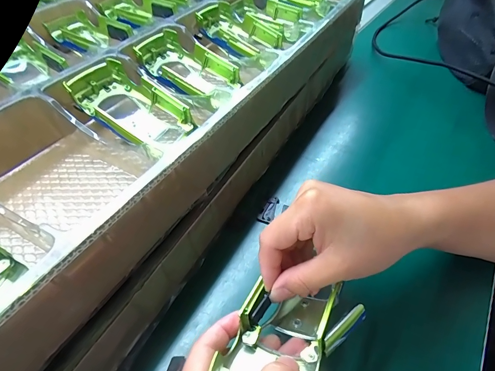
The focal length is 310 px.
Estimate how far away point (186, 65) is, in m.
0.289
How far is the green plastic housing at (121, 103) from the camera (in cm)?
26.6
